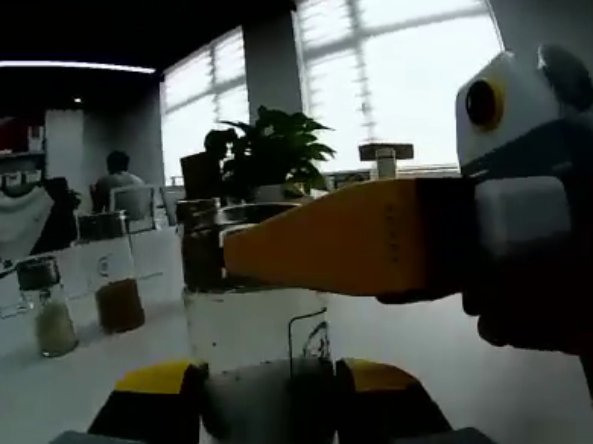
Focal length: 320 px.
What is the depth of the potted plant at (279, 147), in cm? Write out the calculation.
True span ≈ 32.5 cm
Opposite edges: (212, 159), (321, 141)
Span in pixels = √((321 − 212)² + (159 − 141)²) = 110 px
Depth = focal length × true span ÷ span in pixels = 320 × 32.5 ÷ 110 = 94.5 cm
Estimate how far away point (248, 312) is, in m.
0.083
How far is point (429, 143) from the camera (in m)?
2.039
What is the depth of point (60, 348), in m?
0.232
